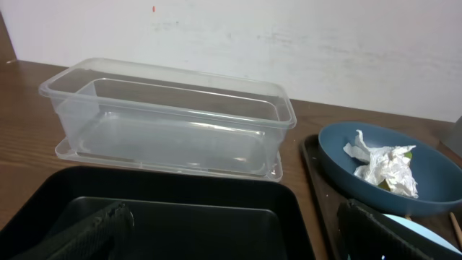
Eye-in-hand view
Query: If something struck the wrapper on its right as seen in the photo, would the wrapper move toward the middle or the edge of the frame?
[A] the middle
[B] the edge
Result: A
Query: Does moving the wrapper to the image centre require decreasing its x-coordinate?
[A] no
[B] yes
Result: B
